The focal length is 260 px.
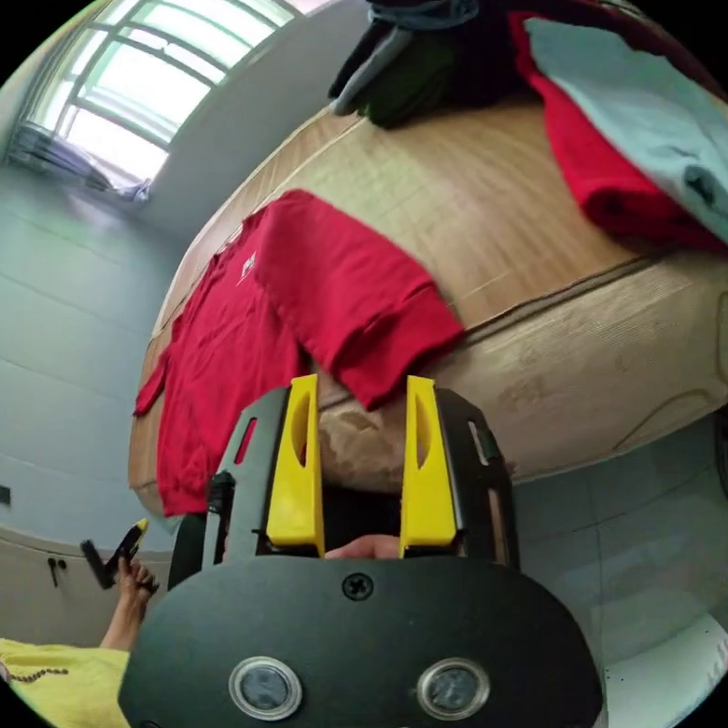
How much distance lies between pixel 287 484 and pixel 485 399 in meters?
0.186

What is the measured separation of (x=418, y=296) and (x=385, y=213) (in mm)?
208

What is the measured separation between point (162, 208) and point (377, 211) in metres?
2.960

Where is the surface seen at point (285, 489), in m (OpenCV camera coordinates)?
(-0.023, 0.036, 0.067)

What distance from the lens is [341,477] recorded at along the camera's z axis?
288 millimetres

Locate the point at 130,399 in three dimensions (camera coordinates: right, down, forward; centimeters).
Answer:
(-183.3, 23.3, 151.8)

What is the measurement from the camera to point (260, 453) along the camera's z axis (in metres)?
0.077

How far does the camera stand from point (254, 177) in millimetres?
1235

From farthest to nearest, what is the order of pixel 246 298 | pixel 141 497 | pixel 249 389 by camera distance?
pixel 141 497 → pixel 246 298 → pixel 249 389

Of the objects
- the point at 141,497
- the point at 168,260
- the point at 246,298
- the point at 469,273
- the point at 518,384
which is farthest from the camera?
the point at 168,260

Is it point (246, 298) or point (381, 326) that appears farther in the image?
point (246, 298)

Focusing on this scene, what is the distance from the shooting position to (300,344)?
1.145 feet

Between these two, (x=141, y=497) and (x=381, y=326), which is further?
(x=141, y=497)

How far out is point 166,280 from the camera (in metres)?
2.095

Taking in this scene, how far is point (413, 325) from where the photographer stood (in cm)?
24.8

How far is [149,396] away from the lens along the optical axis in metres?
0.889

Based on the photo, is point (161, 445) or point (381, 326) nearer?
point (381, 326)

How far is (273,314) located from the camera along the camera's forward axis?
423mm

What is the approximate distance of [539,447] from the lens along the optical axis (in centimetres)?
20.4

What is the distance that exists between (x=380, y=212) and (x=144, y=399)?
1245 mm

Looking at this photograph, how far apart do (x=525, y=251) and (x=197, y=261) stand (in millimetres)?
1505

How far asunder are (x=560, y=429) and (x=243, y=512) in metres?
0.249

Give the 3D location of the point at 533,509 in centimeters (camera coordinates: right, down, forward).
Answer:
(48.4, 39.7, 56.5)
